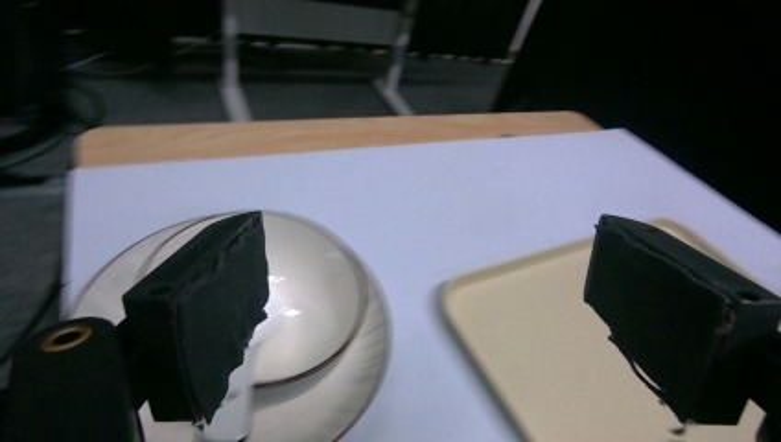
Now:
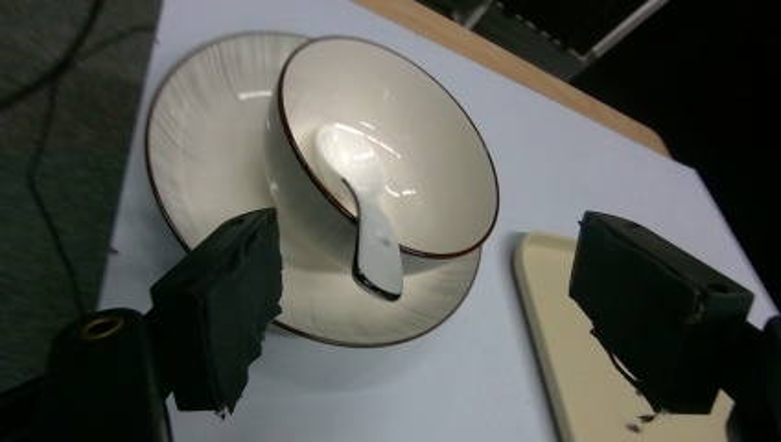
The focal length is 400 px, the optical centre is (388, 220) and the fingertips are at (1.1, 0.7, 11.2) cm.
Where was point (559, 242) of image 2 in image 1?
[484, 272]
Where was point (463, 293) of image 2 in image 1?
[376, 376]
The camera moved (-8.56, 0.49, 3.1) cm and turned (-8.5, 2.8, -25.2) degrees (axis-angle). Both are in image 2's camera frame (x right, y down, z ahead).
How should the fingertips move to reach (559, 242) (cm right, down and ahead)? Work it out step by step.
In image 1: (484, 272)
Lens distortion: small
Corrected for the turn = (484, 272) rotated by (8.5, -2.8, 25.2) degrees = (445, 245)
Parallax in x = 445 - 559 = -114 px
Pixels from centre = 445 - 388 = 57 px
Depth = (focal length * move right - pixels from centre * move ahead) / parallax = (400 * (-8.56) - 57 * 3.1) / (-114) = (-3424 - 176.7) / (-114) = -3600.7 / (-114) = 31.6 cm
Right of the camera = (x - centre x) * depth / focal length = (559 - 388) * 31.6 / 400 = 13.5 cm
Down from the camera = (y - centre y) * depth / focal length = (242 - 220) * 31.6 / 400 = 1.7 cm
Offset = (right, down, depth) - fingertips = (13.5, 1.7, 31.6) - (1.1, 0.7, 11.2) = (12.4, 1.0, 20.4) cm
Between the fingers? no
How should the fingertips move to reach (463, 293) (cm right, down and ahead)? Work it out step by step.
In image 1: (376, 376)
Lens distortion: small
Corrected for the turn = (376, 376) rotated by (8.5, -2.8, 25.2) degrees = (307, 290)
Parallax in x = 307 - 463 = -156 px
Pixels from centre = 307 - 388 = -81 px
Depth = (focal length * move right - pixels from centre * move ahead) / parallax = (400 * (-8.56) - (-81) * 3.1) / (-156) = (-3424 - (-251.1)) / (-156) = -3172.9 / (-156) = 20.3 cm
Right of the camera = (x - centre x) * depth / focal length = (463 - 388) * 20.3 / 400 = 3.8 cm
Down from the camera = (y - centre y) * depth / focal length = (293 - 220) * 20.3 / 400 = 3.7 cm
Offset = (right, down, depth) - fingertips = (3.8, 3.7, 20.3) - (1.1, 0.7, 11.2) = (2.7, 3.0, 9.1) cm
Between the fingers? no
